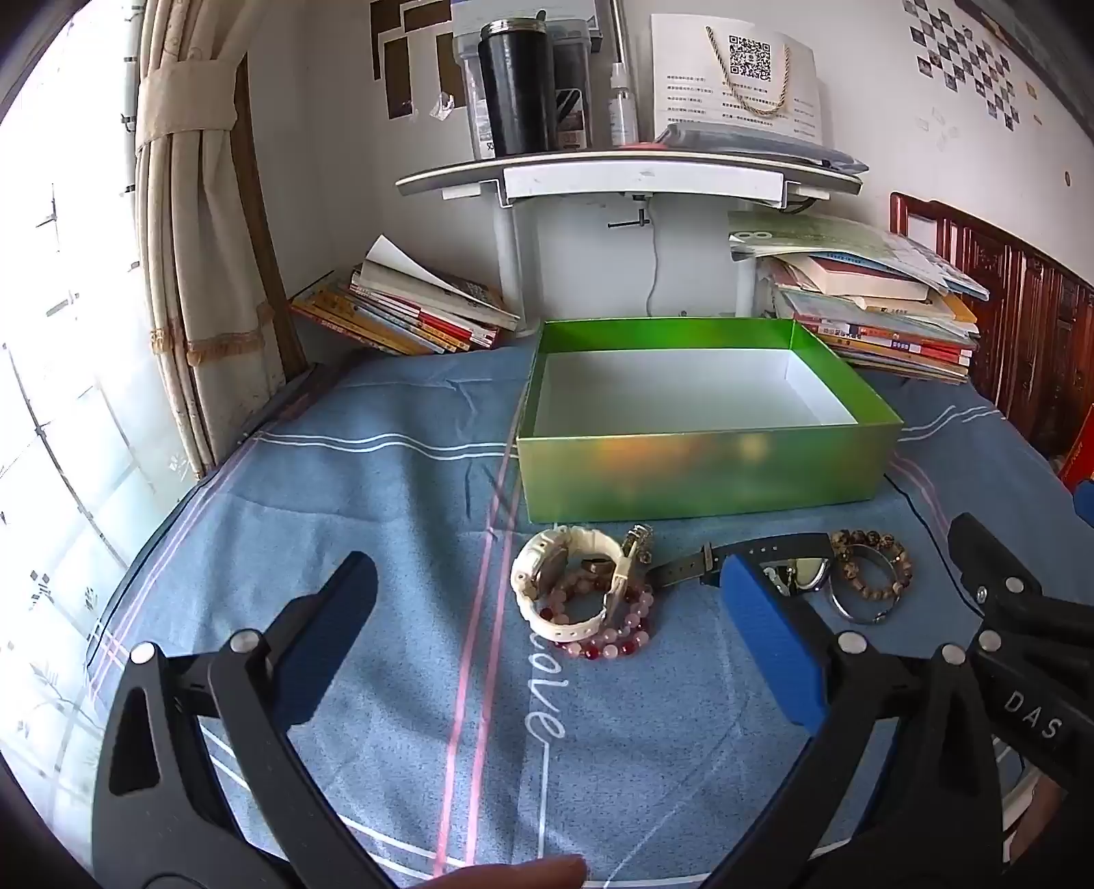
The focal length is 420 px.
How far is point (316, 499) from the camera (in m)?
0.330
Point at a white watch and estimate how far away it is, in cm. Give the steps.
Pixel: (541, 563)
Endpoints: (511, 584), (630, 583)
Span in pixels = sqrt((630 - 511)^2 + (584 - 583)^2) = 119 px
Physical span: about 6.3 cm
Distance from the camera = focal length * physical span / span in pixels = 420 * 6.3 / 119 = 22.2 cm
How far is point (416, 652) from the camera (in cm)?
21.0
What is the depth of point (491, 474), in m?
0.338
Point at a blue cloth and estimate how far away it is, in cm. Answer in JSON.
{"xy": [453, 733], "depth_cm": 16.7}
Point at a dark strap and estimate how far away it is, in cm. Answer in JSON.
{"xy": [704, 563], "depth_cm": 22.2}
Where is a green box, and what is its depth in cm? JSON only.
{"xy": [647, 418], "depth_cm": 38.3}
